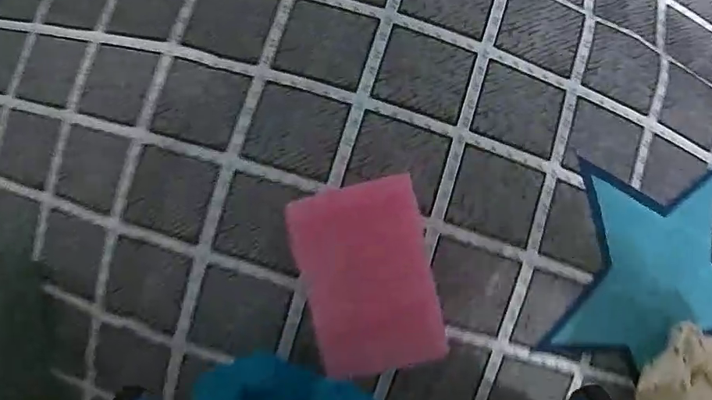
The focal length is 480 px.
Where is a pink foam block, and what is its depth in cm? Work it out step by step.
Position in the image: (357, 240)
Opposite edges: (345, 188), (390, 368)
Span in the image = √((390 − 345)² + (368 − 188)²) = 186 px
Real span ≈ 6.5 cm
Depth = focal length × real span / span in the image = 480 × 6.5 / 186 = 16.8 cm
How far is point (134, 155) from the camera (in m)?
0.18
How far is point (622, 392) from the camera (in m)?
0.19
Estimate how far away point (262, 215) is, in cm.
18.2
